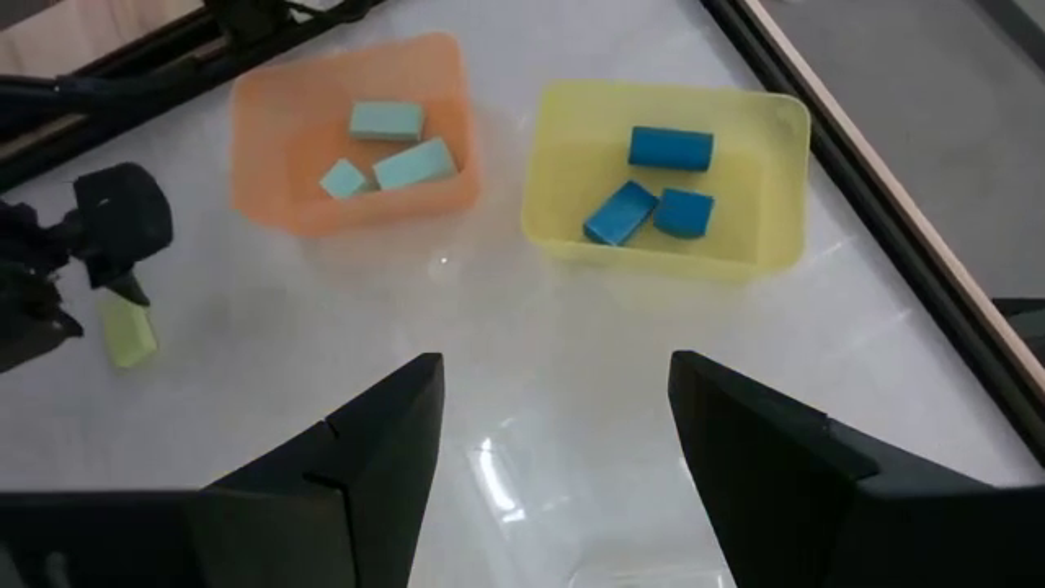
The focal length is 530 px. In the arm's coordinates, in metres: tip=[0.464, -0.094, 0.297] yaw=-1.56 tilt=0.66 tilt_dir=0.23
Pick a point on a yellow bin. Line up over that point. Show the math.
Yellow bin: at (753, 244)
Where the gripper would land: (600, 430)
Offset right in the picture: about 0.122 m
Offset up in the picture: about 0.139 m
Picture right, in the arm's axes = (cos(yaw), sin(yaw)) = (cos(-1.56), sin(-1.56)) = (0.011, -1.000)
Picture up, in the arm's axes = (-sin(yaw), cos(yaw)) = (1.000, 0.011)
Move = offset right * picture right + offset up * picture up = 0.122 * (0.011, -1.000) + 0.139 * (1.000, 0.011) = (0.140, -0.120) m
Target = tip + move = (0.464, -0.094) + (0.140, -0.120) = (0.604, -0.214) m
Length of the move = sqrt(0.140^2 + (-0.120)^2) = 0.184 m
Lined up before the move (within 0.02 m)? 0.184 >= 0.02, so no
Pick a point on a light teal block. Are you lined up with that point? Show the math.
Light teal block: at (422, 164)
Where the gripper would land: (600, 430)
Offset right in the picture: about -0.133 m
Offset up in the picture: about 0.203 m
Picture right, in the arm's axes = (cos(yaw), sin(yaw)) = (cos(-1.56), sin(-1.56)) = (0.011, -1.000)
Picture up, in the arm's axes = (-sin(yaw), cos(yaw)) = (1.000, 0.011)
Move = offset right * picture right + offset up * picture up = -0.133 * (0.011, -1.000) + 0.203 * (1.000, 0.011) = (0.202, 0.135) m
Target = tip + move = (0.464, -0.094) + (0.202, 0.135) = (0.666, 0.041) m
Length of the move = sqrt(0.202^2 + 0.135^2) = 0.243 m
Lined up (within 0.02 m)? 0.243 >= 0.02, so no
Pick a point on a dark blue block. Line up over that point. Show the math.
Dark blue block: at (665, 147)
Where the gripper would land: (600, 430)
Offset right in the picture: about 0.057 m
Offset up in the picture: about 0.207 m
Picture right, in the arm's axes = (cos(yaw), sin(yaw)) = (cos(-1.56), sin(-1.56)) = (0.011, -1.000)
Picture up, in the arm's axes = (-sin(yaw), cos(yaw)) = (1.000, 0.011)
Move = offset right * picture right + offset up * picture up = 0.057 * (0.011, -1.000) + 0.207 * (1.000, 0.011) = (0.208, -0.055) m
Target = tip + move = (0.464, -0.094) + (0.208, -0.055) = (0.672, -0.149) m
Length of the move = sqrt(0.208^2 + (-0.055)^2) = 0.215 m
Lined up before the move (within 0.02 m)? 0.215 >= 0.02, so no
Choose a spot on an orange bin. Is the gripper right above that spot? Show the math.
Orange bin: at (296, 97)
Where the gripper would land: (600, 430)
Offset right in the picture: about -0.245 m
Offset up in the picture: about 0.271 m
Picture right, in the arm's axes = (cos(yaw), sin(yaw)) = (cos(-1.56), sin(-1.56)) = (0.011, -1.000)
Picture up, in the arm's axes = (-sin(yaw), cos(yaw)) = (1.000, 0.011)
Move = offset right * picture right + offset up * picture up = -0.245 * (0.011, -1.000) + 0.271 * (1.000, 0.011) = (0.268, 0.248) m
Target = tip + move = (0.464, -0.094) + (0.268, 0.248) = (0.732, 0.154) m
Length of the move = sqrt(0.268^2 + 0.248^2) = 0.365 m
Lined up (within 0.02 m)? 0.365 >= 0.02, so no
